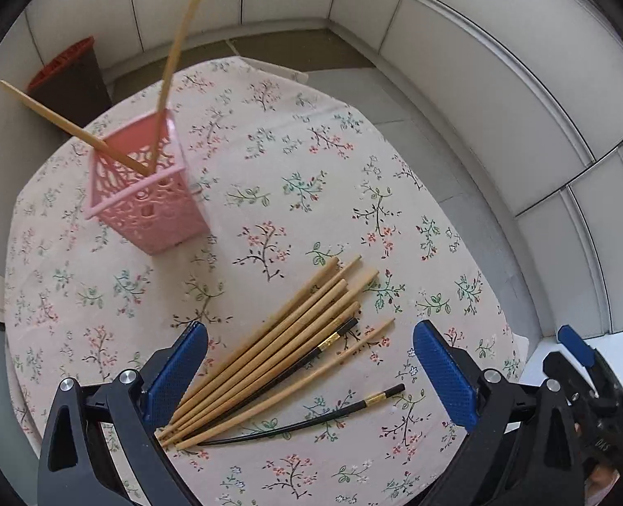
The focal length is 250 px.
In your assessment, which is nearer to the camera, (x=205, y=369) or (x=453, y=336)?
(x=205, y=369)

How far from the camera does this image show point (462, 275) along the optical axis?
0.251 metres

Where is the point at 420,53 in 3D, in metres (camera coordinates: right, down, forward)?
(0.340, -0.623, 0.551)

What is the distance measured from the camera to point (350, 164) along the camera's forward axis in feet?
0.890

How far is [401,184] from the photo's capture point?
275 millimetres

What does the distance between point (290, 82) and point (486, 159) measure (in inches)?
23.38

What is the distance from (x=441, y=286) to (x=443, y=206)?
455 millimetres

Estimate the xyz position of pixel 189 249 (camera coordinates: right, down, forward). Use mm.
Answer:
(-113, -3, 215)

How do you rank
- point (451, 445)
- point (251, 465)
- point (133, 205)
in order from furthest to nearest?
point (451, 445) → point (251, 465) → point (133, 205)

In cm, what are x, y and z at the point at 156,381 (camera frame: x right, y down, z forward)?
(-5.1, 4.2, 6.4)

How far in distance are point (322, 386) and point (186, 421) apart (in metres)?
0.127

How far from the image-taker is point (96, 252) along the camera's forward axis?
0.644ft

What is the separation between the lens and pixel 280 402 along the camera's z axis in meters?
0.187

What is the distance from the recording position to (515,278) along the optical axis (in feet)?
1.908

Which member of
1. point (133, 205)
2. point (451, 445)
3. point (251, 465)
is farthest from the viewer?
point (451, 445)

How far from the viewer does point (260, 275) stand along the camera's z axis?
21.8 centimetres

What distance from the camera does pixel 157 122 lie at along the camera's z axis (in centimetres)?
14.3

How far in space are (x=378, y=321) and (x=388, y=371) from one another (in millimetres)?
49

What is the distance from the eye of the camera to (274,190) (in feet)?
0.811

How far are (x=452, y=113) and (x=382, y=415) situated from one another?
0.783 metres

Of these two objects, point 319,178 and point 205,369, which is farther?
point 319,178

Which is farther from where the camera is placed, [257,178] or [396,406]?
[257,178]

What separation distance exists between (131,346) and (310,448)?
187 mm
